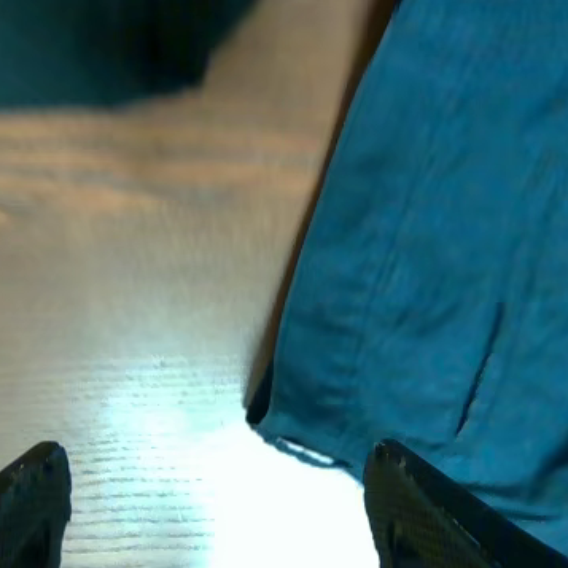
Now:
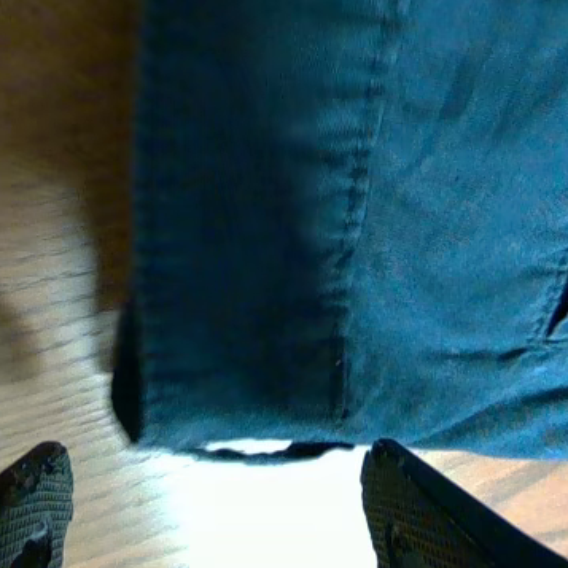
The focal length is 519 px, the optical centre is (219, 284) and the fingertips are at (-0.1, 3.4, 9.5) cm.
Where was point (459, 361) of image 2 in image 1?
[409, 441]
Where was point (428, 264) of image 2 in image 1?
[390, 386]
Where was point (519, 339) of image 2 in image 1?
[439, 438]
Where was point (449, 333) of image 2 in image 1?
[402, 424]
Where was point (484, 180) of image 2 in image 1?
[415, 353]
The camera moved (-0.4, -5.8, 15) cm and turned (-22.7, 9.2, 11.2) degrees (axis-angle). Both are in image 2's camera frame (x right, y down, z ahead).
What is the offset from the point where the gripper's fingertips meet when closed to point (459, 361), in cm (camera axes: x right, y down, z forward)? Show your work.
Same point in image 1: (409, 441)
Lens distortion: small
With the camera's turn undone = (409, 441) rotated by (22.7, -9.2, -11.2) degrees = (320, 200)
Shift in y = 200 − 361 = -161 px
Pixels from centre = 200 − 284 = -84 px
Depth = (focal length × move down − pixels from centre × move ahead) ÷ shift = (519 × (-5.8) − (-84) × 15) ÷ (-161) = (-3010.2 − (-1260)) ÷ (-161) = -1750.2 ÷ (-161) = 10.9 cm
Right of the camera = (x − centre x) × depth ÷ focal length = (459 − 219) × 10.9 ÷ 519 = 5.0 cm
Down from the camera = (y − centre y) × depth ÷ focal length = (361 − 284) × 10.9 ÷ 519 = 1.6 cm
Offset = (right, down, depth) − fingertips = (5.0, 1.6, 10.9) − (-0.1, 3.4, 9.5) = (5.1, -1.8, 1.4) cm
If I closed now, would that point be between the fingertips? no
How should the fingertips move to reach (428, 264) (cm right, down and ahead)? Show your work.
Same point in image 1: (390, 386)
Lens distortion: small
With the camera's turn undone = (390, 386) rotated by (22.7, -9.2, -11.2) degrees = (298, 152)
Shift in x = 298 − 428 = -130 px
Pixels from centre = 298 − 219 = 79 px
Depth = (focal length × move right − pixels from centre × move ahead) ÷ shift = (519 × (-0.4) − 79 × 15) ÷ (-130) = (-207.6 − 1185) ÷ (-130) = -1392.6 ÷ (-130) = 10.7 cm
Right of the camera = (x − centre x) × depth ÷ focal length = (428 − 219) × 10.7 ÷ 519 = 4.3 cm
Down from the camera = (y − centre y) × depth ÷ focal length = (264 − 284) × 10.7 ÷ 519 = -0.4 cm
Offset = (right, down, depth) − fingertips = (4.3, -0.4, 10.7) − (-0.1, 3.4, 9.5) = (4.4, -3.8, 1.2) cm
If I closed now, would that point be between the fingertips? no
